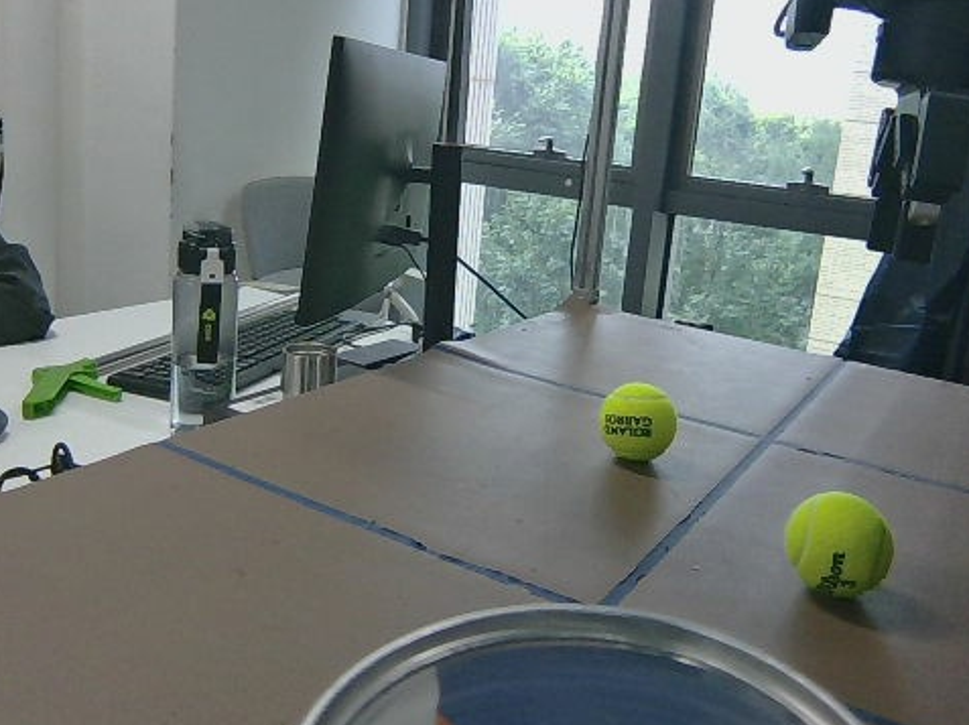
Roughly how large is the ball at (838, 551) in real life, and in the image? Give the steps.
Real span ≈ 6.7 cm
Endpoints: (838, 492), (838, 598)
Span in pixels = 598 - 492 = 106 px
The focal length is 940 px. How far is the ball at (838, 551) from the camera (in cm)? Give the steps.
Depth = focal length · real span / span in pixels = 940 · 6.7 / 106 = 59.4 cm
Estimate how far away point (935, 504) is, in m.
0.799
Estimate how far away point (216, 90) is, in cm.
234.6
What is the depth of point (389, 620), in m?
0.549
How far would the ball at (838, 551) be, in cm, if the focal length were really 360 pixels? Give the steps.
Depth = focal length · real span / span in pixels = 360 · 6.7 / 106 = 22.8 cm
